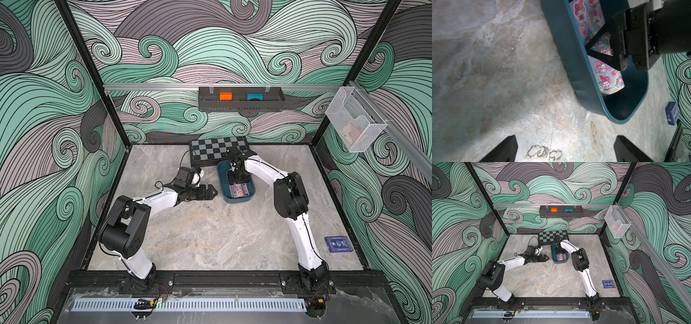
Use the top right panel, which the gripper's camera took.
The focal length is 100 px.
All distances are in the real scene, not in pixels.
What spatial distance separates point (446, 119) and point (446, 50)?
6.6 centimetres

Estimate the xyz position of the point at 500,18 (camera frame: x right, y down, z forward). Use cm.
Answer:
(-8.1, -7.9, 14.3)

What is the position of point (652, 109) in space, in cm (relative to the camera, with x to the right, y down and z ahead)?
(32.9, 9.5, 36.3)

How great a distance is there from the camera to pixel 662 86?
17.49 inches

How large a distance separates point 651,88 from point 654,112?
8.3cm

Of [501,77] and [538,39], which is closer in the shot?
[501,77]

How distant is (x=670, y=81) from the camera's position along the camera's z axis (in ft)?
1.708

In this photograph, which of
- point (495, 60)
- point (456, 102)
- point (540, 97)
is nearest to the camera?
point (456, 102)

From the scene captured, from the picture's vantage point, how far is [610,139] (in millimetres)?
230

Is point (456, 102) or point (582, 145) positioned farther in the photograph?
point (582, 145)

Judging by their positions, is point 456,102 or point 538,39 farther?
point 538,39

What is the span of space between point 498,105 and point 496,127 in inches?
0.93

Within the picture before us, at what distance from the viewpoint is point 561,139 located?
169mm

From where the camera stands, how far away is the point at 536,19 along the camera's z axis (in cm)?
16.8

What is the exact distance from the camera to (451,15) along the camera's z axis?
0.119 metres

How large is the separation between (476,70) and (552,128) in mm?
123

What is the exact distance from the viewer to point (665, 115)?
1.404ft

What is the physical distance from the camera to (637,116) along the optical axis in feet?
0.995

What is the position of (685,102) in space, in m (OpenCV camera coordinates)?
(0.625, 0.101, 0.497)

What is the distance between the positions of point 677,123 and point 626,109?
615 millimetres

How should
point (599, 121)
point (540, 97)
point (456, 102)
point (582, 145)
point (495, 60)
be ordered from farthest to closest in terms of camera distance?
point (599, 121), point (582, 145), point (540, 97), point (495, 60), point (456, 102)

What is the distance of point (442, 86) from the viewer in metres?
0.110

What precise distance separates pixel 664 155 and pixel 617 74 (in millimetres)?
429
